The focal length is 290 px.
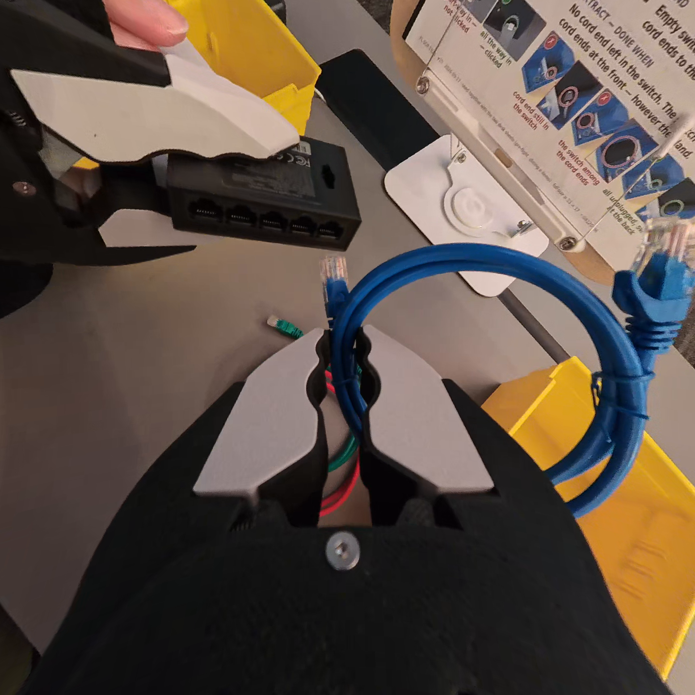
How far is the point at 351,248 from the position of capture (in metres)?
0.37

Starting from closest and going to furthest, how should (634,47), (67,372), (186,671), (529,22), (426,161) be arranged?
(186,671) < (634,47) < (529,22) < (67,372) < (426,161)

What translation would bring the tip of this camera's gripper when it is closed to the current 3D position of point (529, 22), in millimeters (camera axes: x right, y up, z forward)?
(136, 233, 70)

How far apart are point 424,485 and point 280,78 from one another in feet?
1.42

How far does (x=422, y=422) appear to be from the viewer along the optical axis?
0.08 m

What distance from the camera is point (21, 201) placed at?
10.8cm

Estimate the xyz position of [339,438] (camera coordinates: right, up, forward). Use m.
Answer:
(-0.009, -0.100, 0.320)

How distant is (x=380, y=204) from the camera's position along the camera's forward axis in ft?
1.29

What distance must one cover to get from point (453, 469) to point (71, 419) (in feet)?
1.17

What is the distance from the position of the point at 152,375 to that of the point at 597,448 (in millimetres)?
347

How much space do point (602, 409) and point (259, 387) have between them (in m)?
0.12

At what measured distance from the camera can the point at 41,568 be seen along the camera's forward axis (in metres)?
0.25

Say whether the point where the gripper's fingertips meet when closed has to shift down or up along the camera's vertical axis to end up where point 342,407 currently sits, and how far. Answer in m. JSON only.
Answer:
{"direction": "down", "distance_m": 0.035}

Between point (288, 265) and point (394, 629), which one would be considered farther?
point (288, 265)

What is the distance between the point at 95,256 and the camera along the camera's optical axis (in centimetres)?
14.3

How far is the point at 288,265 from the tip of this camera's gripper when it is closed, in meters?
0.24

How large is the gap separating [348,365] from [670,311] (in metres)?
0.11

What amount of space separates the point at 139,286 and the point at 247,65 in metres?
0.30

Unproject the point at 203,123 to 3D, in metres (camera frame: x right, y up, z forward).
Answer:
(-0.054, 0.084, 0.109)

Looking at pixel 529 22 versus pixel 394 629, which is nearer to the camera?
pixel 394 629

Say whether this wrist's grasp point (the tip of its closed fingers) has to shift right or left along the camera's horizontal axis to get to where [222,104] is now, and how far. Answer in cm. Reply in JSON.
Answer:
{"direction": "left", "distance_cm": 4.5}

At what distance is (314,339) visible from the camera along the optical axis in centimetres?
11.8

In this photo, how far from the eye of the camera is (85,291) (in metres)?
0.30

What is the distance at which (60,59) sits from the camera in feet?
0.27

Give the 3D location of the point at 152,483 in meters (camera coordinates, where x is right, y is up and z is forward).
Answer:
(-0.044, -0.030, 0.065)

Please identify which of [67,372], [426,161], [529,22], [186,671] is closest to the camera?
[186,671]

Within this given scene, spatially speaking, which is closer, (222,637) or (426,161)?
(222,637)
